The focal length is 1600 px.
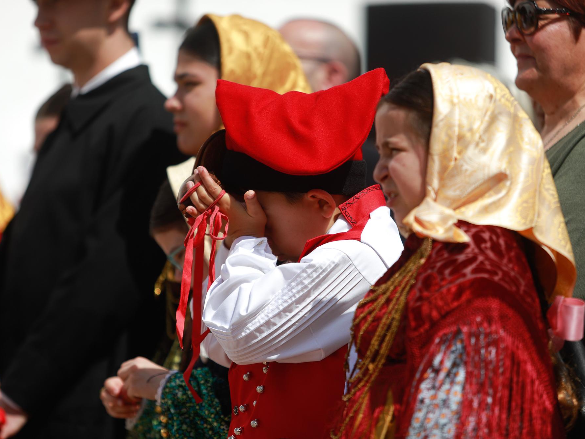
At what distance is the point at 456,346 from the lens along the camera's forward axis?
2988 mm

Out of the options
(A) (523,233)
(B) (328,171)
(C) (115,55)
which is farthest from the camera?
(C) (115,55)

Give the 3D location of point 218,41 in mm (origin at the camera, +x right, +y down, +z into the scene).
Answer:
(-273, -658, 5926)

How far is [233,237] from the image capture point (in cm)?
413

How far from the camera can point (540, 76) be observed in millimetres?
4675

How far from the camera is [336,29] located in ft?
31.1

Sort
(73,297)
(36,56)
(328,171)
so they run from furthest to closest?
1. (36,56)
2. (73,297)
3. (328,171)

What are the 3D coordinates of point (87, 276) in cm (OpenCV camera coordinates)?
(-77, 21, 598)

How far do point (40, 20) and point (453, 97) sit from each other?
4.08 metres

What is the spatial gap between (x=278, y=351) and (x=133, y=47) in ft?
12.6

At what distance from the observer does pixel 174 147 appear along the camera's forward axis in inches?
250

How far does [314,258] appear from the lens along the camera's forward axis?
3603mm

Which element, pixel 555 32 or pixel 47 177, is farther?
pixel 47 177

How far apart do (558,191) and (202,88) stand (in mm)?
1961

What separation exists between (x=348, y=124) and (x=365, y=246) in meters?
0.36

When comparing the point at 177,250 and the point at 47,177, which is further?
the point at 47,177

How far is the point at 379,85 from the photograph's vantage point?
397 cm

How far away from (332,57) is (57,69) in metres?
4.58

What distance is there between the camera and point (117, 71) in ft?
23.2

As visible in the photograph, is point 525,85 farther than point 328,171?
Yes

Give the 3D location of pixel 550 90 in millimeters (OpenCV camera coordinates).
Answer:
(766, -384, 4741)

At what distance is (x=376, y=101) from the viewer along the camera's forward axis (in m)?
3.95

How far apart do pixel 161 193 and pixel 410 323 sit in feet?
7.94
